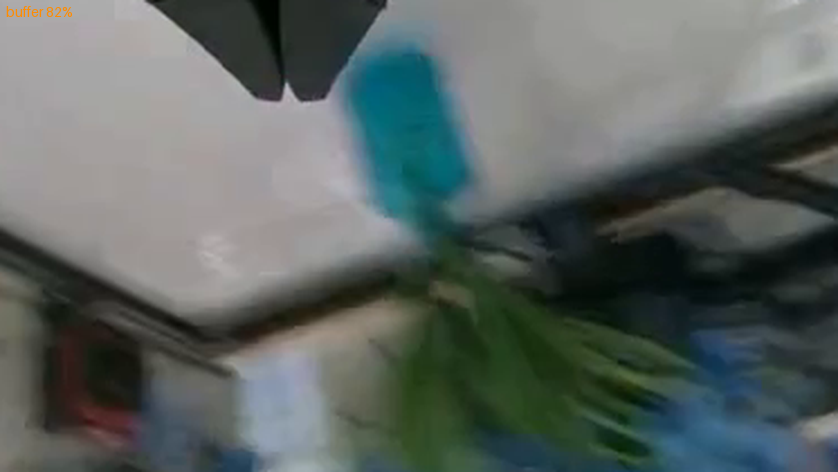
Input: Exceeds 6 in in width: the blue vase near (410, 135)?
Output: No
